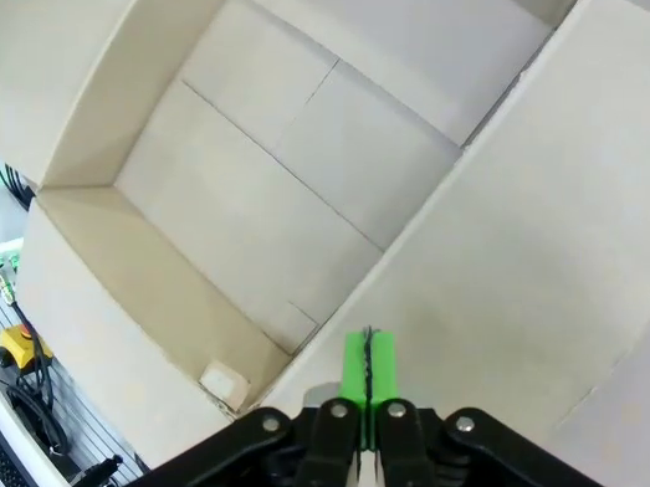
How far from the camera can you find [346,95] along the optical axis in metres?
0.334

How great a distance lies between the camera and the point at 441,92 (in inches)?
12.31

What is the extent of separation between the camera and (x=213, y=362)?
0.911ft

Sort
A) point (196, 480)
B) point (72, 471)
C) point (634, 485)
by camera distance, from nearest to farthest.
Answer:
point (196, 480) → point (634, 485) → point (72, 471)

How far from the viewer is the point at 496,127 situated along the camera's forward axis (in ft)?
0.701

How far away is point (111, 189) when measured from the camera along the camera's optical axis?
396 mm

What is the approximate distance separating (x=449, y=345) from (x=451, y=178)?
0.300ft

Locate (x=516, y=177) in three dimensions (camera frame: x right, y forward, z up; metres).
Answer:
(0.099, 0.213, 0.034)

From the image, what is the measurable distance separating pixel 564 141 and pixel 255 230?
250 mm

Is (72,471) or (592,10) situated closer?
(592,10)

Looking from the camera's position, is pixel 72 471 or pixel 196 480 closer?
pixel 196 480

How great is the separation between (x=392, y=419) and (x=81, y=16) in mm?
347

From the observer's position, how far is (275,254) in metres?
0.366

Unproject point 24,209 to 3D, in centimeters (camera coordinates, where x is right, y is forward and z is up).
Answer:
(-49.7, 61.3, 5.4)

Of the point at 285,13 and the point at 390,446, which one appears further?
the point at 285,13

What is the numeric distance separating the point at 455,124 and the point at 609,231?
0.150 metres

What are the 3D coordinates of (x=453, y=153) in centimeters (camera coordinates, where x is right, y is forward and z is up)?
(9.5, 31.7, 6.7)

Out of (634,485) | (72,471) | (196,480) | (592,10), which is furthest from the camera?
(72,471)

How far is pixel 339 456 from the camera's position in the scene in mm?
87

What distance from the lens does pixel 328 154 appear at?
1.127 feet

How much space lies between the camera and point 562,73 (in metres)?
0.198

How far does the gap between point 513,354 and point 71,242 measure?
1.033 ft

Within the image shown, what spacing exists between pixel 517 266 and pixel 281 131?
218 mm
